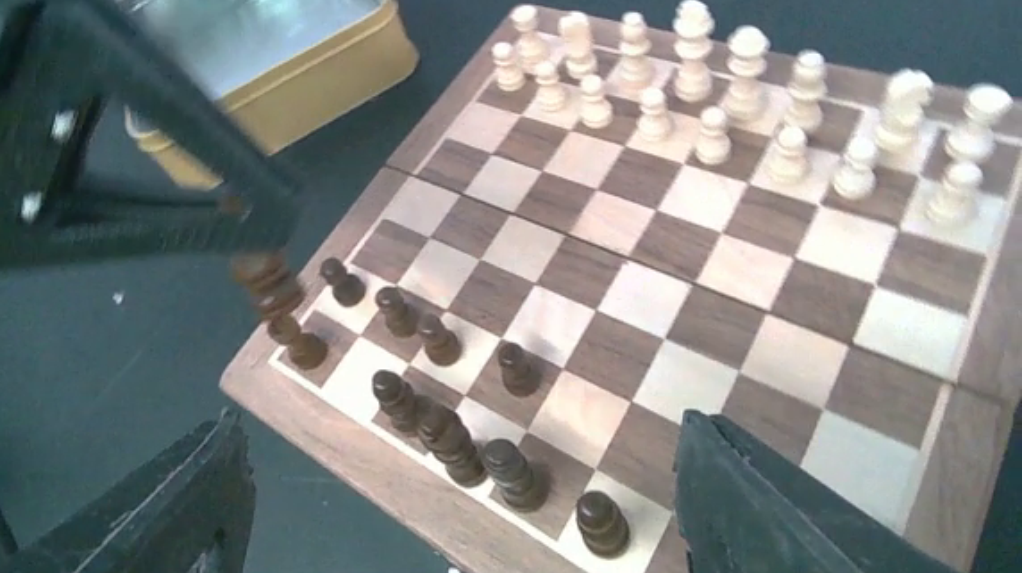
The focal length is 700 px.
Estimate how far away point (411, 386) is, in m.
0.304
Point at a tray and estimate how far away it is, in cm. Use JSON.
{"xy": [281, 18], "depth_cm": 54.6}
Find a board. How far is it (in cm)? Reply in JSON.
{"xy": [667, 282], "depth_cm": 29.7}
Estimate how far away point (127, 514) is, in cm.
6.5
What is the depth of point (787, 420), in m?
0.252
